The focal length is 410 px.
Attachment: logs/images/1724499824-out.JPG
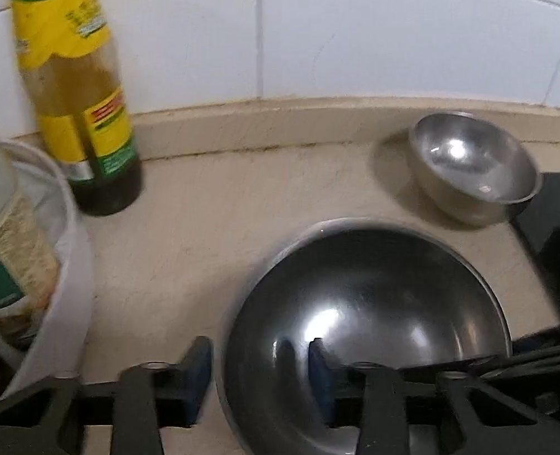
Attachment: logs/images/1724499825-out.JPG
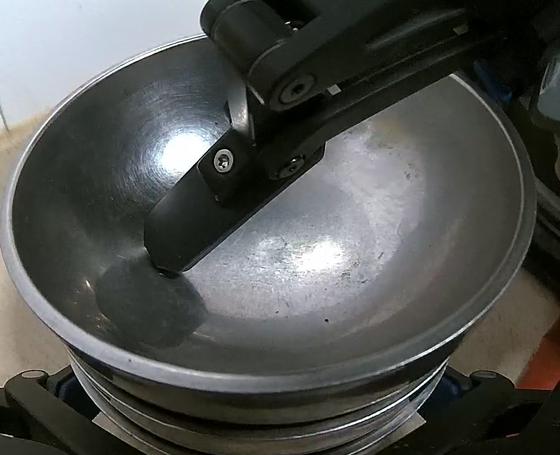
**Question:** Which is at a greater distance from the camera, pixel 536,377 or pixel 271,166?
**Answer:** pixel 536,377

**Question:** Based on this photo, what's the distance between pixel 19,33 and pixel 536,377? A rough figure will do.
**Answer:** 320 millimetres

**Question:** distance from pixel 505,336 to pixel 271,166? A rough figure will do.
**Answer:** 151 millimetres

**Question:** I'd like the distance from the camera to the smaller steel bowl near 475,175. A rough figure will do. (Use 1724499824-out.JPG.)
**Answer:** 335 millimetres

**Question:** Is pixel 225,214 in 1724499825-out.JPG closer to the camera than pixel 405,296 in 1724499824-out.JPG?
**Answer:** yes

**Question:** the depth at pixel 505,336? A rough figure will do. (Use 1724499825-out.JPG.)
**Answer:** 175 millimetres

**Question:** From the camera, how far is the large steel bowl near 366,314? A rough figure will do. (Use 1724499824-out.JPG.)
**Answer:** 169 millimetres

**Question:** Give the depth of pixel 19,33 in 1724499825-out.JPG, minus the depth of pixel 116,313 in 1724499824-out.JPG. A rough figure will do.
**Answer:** -79 millimetres

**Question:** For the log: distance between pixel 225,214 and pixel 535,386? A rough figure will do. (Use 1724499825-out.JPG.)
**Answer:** 156 millimetres

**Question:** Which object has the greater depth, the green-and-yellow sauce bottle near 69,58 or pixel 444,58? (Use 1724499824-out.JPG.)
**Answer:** pixel 444,58

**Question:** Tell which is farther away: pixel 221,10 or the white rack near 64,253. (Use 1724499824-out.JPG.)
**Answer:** pixel 221,10

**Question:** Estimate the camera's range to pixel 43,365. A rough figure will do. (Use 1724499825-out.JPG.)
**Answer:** 152 millimetres

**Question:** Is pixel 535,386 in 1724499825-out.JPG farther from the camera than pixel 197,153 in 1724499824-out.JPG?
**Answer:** no

